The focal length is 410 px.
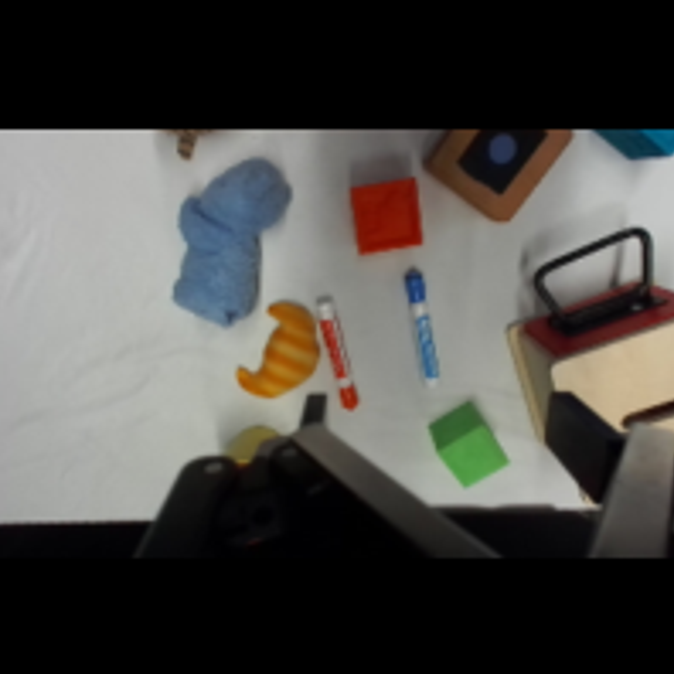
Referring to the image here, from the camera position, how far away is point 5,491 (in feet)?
1.660

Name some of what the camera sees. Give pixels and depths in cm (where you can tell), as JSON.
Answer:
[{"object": "blue cube", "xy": [645, 141]}, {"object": "wooden block", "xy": [495, 165], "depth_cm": 34.5}, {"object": "orange croissant toy", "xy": [284, 348], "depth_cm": 42.0}, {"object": "blue marker", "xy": [420, 325], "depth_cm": 41.7}, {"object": "pale board", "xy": [645, 362], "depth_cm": 31.6}, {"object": "red marker", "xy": [338, 352], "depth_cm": 42.8}]

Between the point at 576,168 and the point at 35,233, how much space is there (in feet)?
1.701

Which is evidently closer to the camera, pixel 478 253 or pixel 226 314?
pixel 226 314

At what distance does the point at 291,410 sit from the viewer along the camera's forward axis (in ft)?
1.520

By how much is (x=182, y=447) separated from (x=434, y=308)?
12.86 inches

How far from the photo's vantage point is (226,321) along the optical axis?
1.206 ft

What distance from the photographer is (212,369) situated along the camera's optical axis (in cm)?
45.1

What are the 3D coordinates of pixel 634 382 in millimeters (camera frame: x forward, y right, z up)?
(320, 240, -37)

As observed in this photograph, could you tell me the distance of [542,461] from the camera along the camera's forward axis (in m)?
0.474

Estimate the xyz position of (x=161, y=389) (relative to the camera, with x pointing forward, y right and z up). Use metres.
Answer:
(0.460, -0.192, -0.059)

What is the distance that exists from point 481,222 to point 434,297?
85 millimetres

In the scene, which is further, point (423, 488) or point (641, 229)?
point (423, 488)

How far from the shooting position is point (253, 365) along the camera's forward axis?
44.9cm

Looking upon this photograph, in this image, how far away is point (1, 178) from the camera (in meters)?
0.398

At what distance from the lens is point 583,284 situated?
16.23 inches

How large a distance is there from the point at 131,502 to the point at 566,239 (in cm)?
57.3

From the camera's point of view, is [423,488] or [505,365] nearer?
[505,365]
